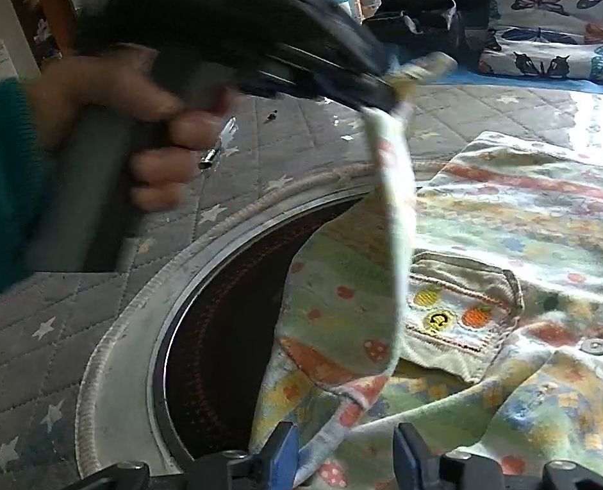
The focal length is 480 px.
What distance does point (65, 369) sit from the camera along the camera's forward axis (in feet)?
0.892

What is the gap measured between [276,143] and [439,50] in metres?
1.154

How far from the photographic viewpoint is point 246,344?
0.786ft

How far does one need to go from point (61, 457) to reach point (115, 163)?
15.3 centimetres

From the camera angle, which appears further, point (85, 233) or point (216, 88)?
point (216, 88)

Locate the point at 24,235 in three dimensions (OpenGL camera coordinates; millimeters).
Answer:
(-112, 8, -170)

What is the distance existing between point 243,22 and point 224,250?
0.592 feet

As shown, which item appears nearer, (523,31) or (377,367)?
(377,367)

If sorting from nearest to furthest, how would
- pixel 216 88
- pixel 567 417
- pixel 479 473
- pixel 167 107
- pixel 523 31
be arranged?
pixel 479 473
pixel 567 417
pixel 167 107
pixel 216 88
pixel 523 31

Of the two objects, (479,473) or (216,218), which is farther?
(216,218)

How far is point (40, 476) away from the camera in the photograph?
0.663 ft

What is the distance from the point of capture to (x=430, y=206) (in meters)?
0.294

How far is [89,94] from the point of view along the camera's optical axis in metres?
0.171

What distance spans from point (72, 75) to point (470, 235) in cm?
21.9

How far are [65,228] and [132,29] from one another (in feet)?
0.273

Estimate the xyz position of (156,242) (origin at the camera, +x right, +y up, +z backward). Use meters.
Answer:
(-0.118, 0.005, -0.375)

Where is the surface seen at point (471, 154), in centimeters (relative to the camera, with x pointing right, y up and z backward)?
(12.4, 7.0, -33.2)

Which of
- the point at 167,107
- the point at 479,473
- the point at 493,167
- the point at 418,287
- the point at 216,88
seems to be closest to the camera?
the point at 479,473

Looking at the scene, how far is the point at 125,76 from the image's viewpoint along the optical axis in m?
0.169

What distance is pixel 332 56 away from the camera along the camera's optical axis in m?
0.206

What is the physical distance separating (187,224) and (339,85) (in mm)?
198

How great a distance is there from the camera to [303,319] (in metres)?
0.217

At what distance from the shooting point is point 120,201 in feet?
0.603
